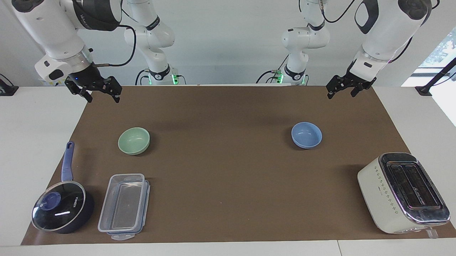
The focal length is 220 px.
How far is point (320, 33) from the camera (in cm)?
109.5
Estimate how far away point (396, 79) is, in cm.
212.1
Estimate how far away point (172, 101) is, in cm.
117.2
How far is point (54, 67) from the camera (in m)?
0.536
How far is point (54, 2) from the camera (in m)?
0.465
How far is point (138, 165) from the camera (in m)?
0.952
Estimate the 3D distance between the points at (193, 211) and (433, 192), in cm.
83.3
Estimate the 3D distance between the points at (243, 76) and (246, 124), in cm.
103.5
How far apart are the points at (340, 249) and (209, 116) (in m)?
0.779
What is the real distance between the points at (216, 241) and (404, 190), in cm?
66.3
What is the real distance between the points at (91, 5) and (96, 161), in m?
0.676
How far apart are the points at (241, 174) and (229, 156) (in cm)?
9.9
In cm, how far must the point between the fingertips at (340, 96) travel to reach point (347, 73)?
12.5
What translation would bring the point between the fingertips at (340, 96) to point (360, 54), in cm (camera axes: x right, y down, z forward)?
-3.7, -9.1, -18.3
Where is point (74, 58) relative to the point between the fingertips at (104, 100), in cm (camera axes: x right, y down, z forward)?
3.6, -8.0, -19.2
